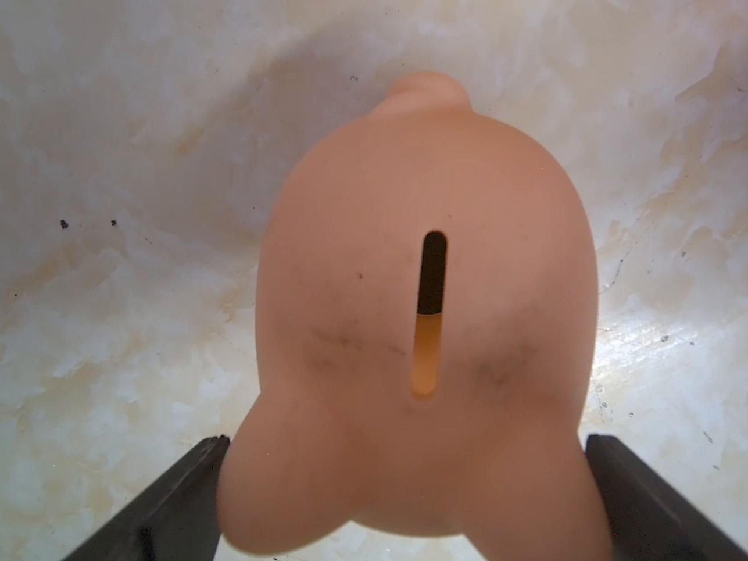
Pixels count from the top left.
Wrist-cam up/down from the tool axis toward the peach piggy bank at (366, 283): up
sideways alignment to the peach piggy bank at (366, 283): 0.8 centimeters to the left
the peach piggy bank at (366, 283) forward separation from the gripper tips along the tool axis: 0.7 centimeters
